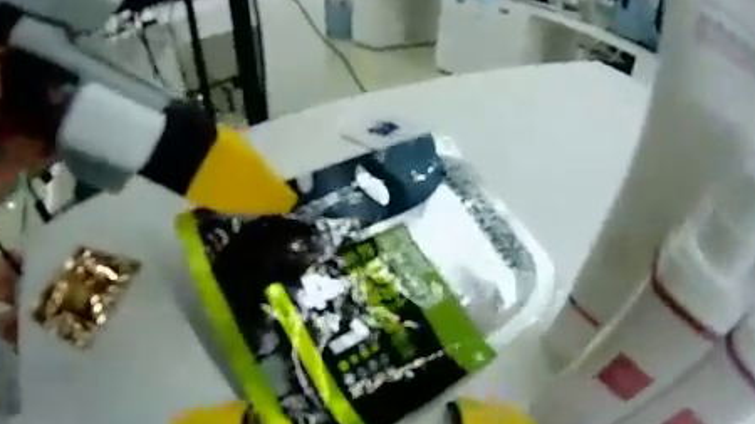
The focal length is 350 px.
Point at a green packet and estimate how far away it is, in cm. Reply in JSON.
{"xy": [341, 337], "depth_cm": 13.0}
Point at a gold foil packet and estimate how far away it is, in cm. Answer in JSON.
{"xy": [76, 304], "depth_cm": 15.4}
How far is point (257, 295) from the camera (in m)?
0.13
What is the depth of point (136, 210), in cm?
21.2
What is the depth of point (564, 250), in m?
0.18
